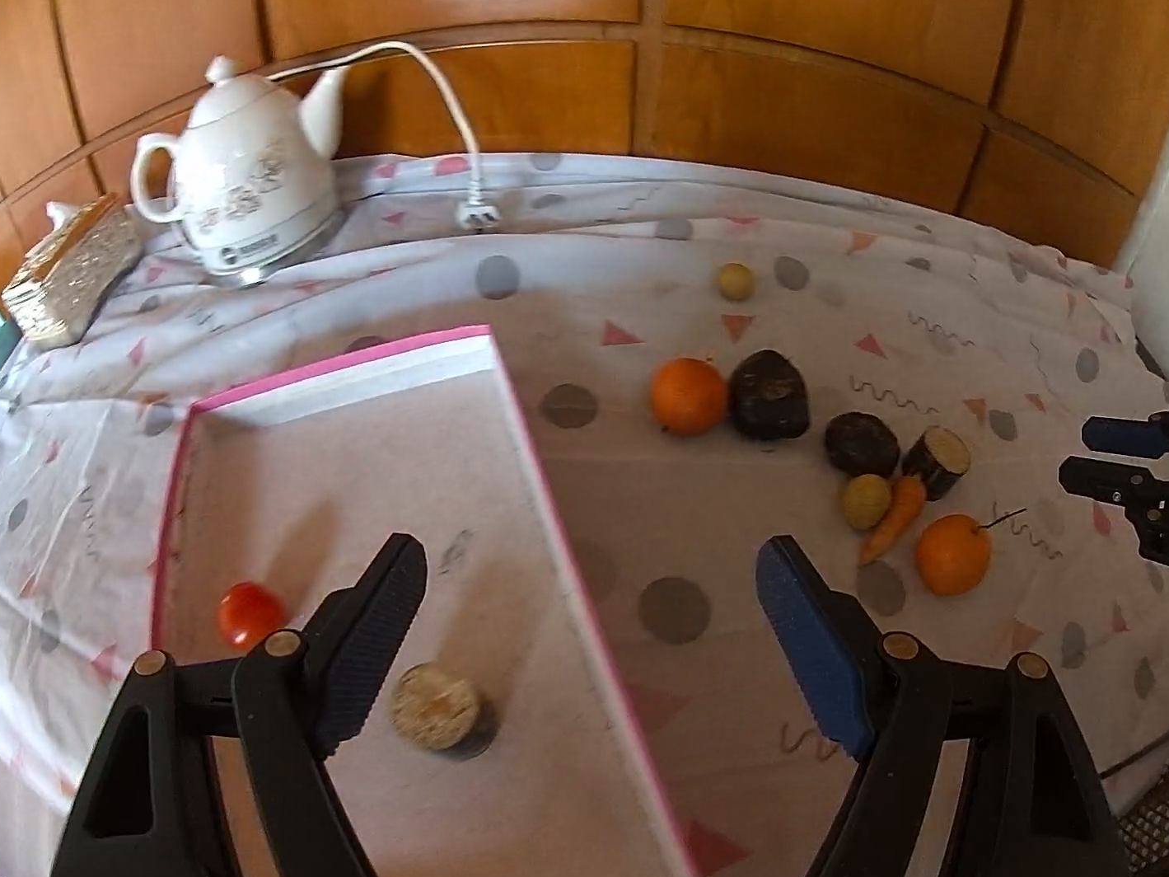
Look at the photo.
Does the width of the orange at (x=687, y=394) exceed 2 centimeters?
yes
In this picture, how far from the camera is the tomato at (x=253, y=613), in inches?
6.3 inches or so.
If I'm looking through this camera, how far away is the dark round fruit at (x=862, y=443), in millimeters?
The dark round fruit at (x=862, y=443) sits about 237 millimeters away.
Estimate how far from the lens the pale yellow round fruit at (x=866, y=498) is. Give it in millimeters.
That's 216 millimeters.
